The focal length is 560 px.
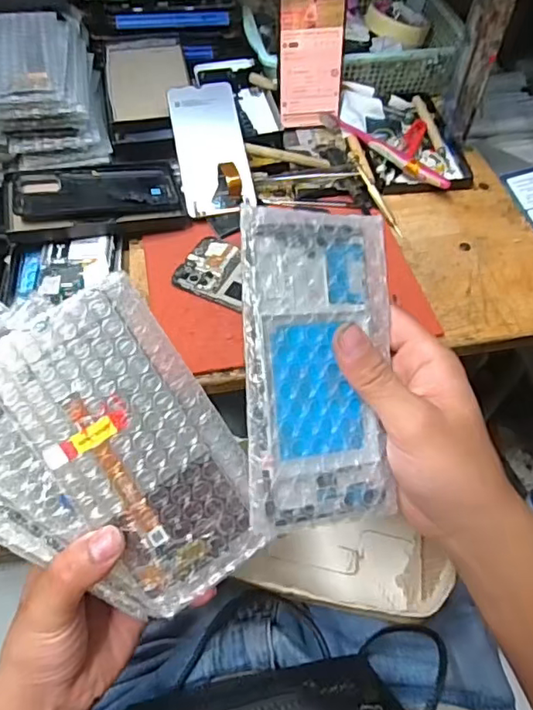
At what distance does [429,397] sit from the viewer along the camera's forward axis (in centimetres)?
29.9

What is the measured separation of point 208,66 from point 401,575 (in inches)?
24.32

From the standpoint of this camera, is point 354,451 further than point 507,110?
No

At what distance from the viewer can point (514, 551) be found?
0.295 meters

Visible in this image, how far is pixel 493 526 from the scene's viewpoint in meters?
0.291

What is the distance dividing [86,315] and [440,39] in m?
0.672

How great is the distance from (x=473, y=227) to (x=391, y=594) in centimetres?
36.8

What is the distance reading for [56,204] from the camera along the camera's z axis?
21.73 inches

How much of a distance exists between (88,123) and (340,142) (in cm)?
28.5

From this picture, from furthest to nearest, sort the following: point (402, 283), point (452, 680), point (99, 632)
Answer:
1. point (402, 283)
2. point (452, 680)
3. point (99, 632)

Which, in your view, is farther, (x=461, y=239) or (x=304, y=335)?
(x=461, y=239)

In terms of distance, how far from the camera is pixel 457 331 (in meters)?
0.506

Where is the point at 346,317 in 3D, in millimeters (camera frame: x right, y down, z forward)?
(43, -20, 306)

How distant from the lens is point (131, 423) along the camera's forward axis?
0.295 m

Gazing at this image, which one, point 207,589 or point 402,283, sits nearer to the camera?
point 207,589

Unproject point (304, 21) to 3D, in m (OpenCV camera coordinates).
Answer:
(0.041, -0.361, 0.601)

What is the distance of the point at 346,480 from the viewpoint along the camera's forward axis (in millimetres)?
304

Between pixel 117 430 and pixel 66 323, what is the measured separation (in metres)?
0.061

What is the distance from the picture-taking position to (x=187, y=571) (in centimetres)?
30.5

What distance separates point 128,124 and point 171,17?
0.169m

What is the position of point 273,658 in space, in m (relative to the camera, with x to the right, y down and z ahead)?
(0.005, 0.222, 0.414)

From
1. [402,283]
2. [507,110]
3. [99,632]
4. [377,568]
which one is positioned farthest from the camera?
[507,110]

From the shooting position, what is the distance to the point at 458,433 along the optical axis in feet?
0.941
